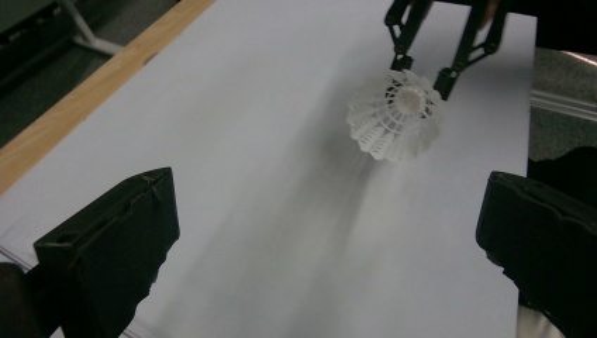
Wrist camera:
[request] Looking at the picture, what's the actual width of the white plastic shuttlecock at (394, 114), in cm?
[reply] 6.4 centimetres
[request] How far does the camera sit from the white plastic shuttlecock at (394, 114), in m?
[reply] 0.240 metres
